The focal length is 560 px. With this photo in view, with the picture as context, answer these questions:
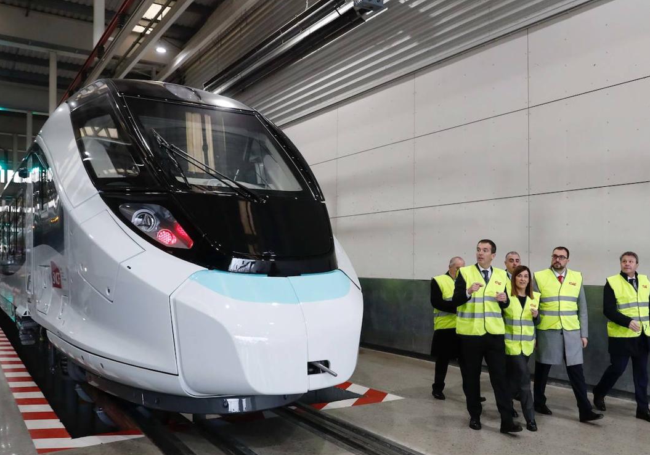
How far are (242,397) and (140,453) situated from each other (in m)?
1.05

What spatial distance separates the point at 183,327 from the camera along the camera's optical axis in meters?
3.35

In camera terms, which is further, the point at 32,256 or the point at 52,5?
the point at 52,5

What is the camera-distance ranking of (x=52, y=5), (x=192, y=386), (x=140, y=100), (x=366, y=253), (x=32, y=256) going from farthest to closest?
(x=52, y=5) > (x=366, y=253) > (x=32, y=256) > (x=140, y=100) > (x=192, y=386)

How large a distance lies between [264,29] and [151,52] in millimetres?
3788

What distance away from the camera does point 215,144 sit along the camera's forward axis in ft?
14.9

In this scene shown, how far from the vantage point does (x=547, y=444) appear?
14.0 ft

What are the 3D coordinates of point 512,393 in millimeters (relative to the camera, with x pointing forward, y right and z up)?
(4895, 1652, -1460)

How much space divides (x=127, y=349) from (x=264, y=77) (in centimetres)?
818

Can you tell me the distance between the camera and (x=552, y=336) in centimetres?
515

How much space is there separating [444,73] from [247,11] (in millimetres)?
5633

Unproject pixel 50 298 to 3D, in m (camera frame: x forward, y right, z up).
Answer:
(4.78, -2.30, -0.60)

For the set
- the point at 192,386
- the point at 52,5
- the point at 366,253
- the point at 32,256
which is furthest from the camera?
the point at 52,5

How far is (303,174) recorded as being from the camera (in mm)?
4706

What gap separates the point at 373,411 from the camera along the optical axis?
513cm

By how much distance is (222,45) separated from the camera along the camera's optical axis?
43.3ft

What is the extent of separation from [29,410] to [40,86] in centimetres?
1489

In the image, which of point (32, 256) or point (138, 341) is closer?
point (138, 341)

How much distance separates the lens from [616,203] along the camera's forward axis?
19.1 feet

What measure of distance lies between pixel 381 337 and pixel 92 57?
23.5 feet

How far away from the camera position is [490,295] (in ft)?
15.2

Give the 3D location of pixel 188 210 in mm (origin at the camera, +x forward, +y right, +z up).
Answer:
(3735, -898, 110)

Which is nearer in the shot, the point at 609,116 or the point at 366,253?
the point at 609,116
